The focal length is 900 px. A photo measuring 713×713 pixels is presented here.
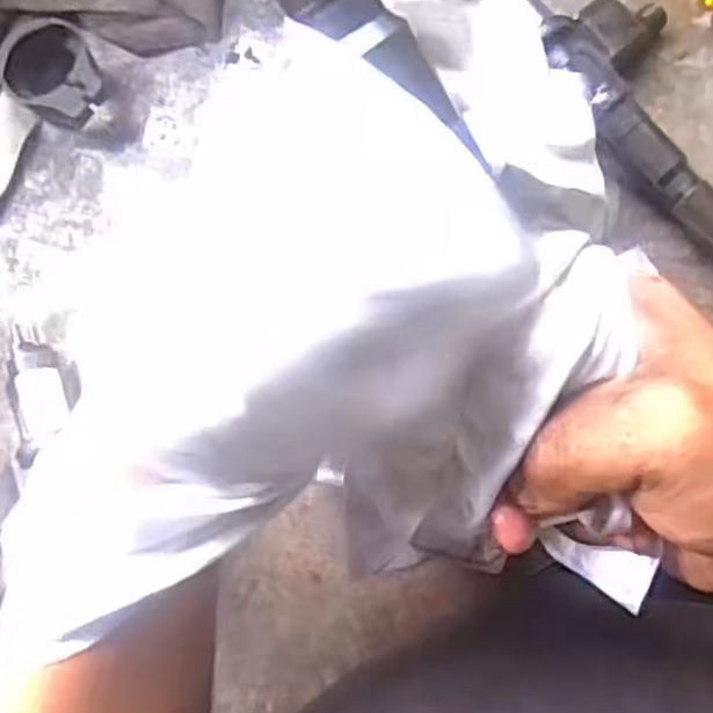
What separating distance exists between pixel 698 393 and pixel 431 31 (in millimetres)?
107

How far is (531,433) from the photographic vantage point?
0.689ft

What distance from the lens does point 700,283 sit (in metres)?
0.407

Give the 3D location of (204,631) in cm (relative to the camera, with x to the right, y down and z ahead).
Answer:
(-4.8, 8.8, 29.5)

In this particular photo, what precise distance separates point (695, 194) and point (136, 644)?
0.292 m

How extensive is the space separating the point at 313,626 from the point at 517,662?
118mm

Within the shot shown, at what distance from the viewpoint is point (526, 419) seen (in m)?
0.209

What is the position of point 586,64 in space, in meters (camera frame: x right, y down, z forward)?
(0.104, -0.131, 0.398)

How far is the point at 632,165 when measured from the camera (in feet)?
1.308

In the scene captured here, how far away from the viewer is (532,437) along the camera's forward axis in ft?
0.691

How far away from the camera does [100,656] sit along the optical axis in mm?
259

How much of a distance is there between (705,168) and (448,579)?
225mm

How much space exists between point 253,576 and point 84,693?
150mm

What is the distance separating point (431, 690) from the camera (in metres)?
0.299

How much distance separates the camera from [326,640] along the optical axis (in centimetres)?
39.6

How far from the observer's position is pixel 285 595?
0.403m

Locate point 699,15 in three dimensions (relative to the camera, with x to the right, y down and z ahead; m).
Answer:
(0.167, -0.166, 0.427)
